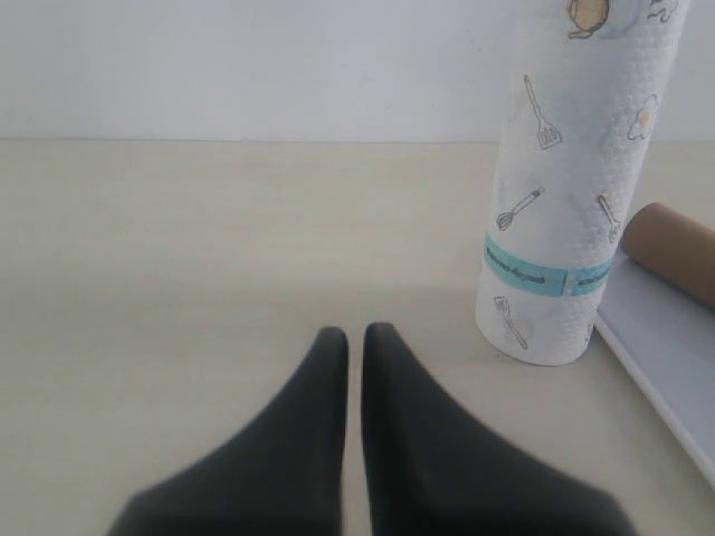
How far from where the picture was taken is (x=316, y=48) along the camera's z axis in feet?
1.999

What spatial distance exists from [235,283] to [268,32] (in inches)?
12.29

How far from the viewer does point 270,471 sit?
0.203 feet

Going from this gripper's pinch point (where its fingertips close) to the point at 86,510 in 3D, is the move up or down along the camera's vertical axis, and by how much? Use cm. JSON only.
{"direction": "down", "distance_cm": 9.8}

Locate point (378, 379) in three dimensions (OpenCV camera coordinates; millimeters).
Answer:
(4, 23, 93)

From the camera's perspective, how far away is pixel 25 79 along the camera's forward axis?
614 millimetres

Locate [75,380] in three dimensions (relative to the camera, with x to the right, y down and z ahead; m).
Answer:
(-0.171, 0.084, 0.339)

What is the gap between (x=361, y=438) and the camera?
306 mm

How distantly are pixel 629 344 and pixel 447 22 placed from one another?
0.392m

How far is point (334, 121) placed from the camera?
65.4 cm

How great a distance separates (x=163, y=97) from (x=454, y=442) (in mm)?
635

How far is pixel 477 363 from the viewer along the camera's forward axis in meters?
0.358

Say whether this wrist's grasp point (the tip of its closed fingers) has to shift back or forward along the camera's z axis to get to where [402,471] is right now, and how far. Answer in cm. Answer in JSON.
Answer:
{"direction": "back", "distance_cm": 5.7}

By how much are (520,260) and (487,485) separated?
11.36 inches

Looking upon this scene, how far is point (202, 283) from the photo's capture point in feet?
1.385

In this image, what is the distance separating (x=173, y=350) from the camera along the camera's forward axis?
362 mm

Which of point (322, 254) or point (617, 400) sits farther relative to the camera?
point (322, 254)

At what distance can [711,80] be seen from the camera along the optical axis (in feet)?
2.128

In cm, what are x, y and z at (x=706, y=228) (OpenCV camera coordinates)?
(26.2, -1.1, 41.5)

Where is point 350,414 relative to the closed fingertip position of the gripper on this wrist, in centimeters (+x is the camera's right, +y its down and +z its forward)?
(-0.5, 6.8, 20.1)

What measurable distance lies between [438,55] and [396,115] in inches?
3.23

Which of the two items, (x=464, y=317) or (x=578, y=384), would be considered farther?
(x=464, y=317)

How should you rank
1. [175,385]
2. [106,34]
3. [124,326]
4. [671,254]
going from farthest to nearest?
[106,34]
[671,254]
[124,326]
[175,385]

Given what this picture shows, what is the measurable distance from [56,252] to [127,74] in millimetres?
254

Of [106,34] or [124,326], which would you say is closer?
[124,326]

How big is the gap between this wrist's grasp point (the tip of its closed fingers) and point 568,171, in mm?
218

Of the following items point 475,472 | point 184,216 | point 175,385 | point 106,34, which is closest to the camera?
point 475,472
